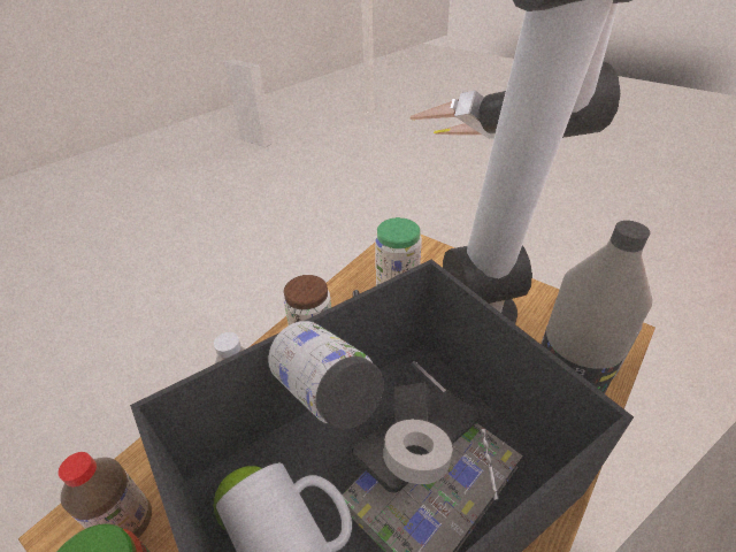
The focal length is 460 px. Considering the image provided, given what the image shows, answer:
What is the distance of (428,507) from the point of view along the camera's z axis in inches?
20.28

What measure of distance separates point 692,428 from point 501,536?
1511 mm

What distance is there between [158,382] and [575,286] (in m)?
1.624

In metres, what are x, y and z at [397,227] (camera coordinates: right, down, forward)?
(0.049, -0.081, 0.762)

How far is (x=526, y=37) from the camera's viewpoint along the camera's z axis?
43.4cm

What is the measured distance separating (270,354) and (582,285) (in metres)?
0.341

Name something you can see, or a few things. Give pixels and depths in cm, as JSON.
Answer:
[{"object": "bottle", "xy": [602, 306], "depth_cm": 45.5}, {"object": "jar", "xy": [397, 247], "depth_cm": 73.8}]

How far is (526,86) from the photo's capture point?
0.456 metres

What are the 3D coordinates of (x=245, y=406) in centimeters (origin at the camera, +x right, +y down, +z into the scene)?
(-15.0, 16.0, 56.2)

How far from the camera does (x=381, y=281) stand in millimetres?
800

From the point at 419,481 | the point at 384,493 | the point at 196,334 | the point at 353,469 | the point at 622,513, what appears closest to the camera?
the point at 419,481

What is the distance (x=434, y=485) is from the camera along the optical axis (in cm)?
53.3

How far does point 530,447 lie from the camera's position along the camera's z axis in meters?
0.597

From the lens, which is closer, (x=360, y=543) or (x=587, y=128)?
(x=360, y=543)

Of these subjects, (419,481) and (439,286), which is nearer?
(419,481)

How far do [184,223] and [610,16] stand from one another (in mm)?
2390

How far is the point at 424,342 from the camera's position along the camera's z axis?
28.72 inches

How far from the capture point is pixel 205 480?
1.888 ft
